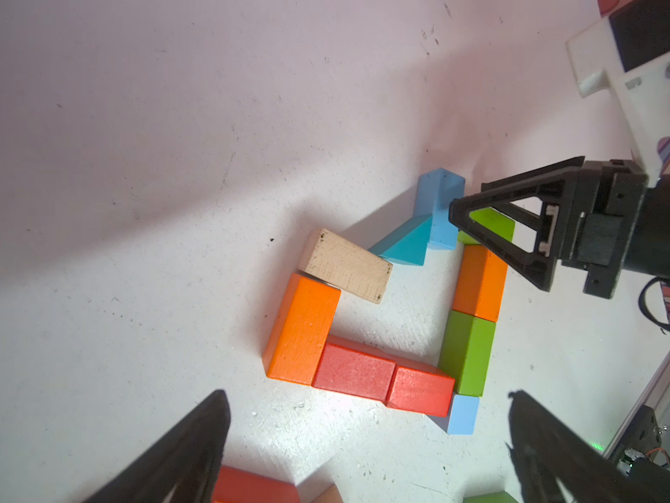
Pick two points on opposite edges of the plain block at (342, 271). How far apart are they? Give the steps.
True span ≈ 2.9 cm
Edge pixels: (336, 286), (355, 245)
Span in the image = √((355 − 336)² + (286 − 245)²) = 45 px
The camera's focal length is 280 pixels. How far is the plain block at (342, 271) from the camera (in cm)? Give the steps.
Depth = focal length × true span ÷ span in the image = 280 × 2.9 ÷ 45 = 18.0 cm
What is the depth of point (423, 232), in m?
0.215
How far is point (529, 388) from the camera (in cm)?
31.0
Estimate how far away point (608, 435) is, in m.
0.381
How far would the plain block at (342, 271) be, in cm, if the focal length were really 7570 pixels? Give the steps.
Depth = focal length × true span ÷ span in the image = 7570 × 2.9 ÷ 45 = 487.8 cm
